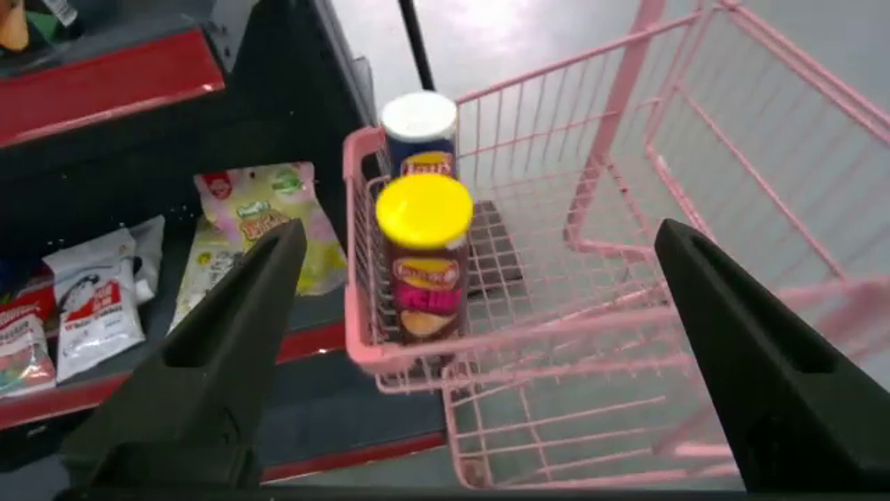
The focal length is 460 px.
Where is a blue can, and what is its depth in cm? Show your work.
Pixel: (419, 117)
Edges: (385, 134), (455, 134)
Span in the image = 455 − 385 = 70 px
True span ≈ 6.1 cm
Depth = focal length × true span ÷ span in the image = 460 × 6.1 ÷ 70 = 40.1 cm
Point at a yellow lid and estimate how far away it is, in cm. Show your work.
Pixel: (424, 202)
Edges: (376, 211), (472, 211)
Span in the image = 472 − 376 = 96 px
True span ≈ 6.7 cm
Depth = focal length × true span ÷ span in the image = 460 × 6.7 ÷ 96 = 32.1 cm
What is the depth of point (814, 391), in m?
0.074
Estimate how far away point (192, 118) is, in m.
0.692
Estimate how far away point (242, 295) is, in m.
0.095
